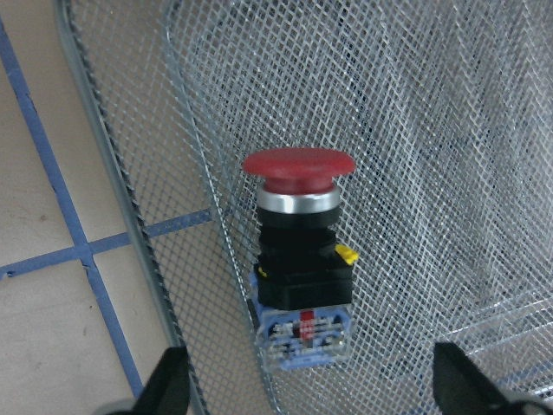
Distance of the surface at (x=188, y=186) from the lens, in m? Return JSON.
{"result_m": 0.307}
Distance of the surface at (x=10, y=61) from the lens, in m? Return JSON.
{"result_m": 0.276}
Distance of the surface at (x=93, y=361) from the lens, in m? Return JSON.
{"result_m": 0.326}
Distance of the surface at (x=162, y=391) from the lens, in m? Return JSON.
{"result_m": 0.116}
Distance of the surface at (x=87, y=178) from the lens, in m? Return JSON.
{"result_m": 0.297}
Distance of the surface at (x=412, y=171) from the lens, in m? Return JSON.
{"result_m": 0.265}
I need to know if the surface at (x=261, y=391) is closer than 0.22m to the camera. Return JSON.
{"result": false}
